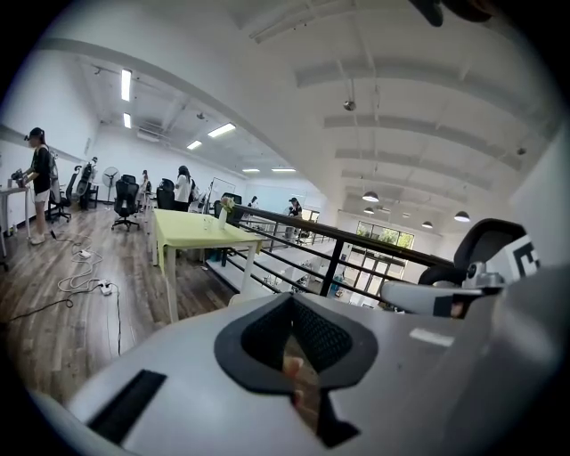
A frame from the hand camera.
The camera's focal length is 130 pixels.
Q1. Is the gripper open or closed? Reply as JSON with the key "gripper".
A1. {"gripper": "open"}

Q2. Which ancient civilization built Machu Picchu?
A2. Machu Picchu was built by the Inca.

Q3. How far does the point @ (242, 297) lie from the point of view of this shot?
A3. 3 feet

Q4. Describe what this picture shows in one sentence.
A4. A wide-angle view of a bright room with a wood-look floor, several people, office chairs, a table with a yellow-green top and a dark railing, with a pale surface holding a black piece in the foreground.

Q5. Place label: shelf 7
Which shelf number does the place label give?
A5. The label gives shelf 7.

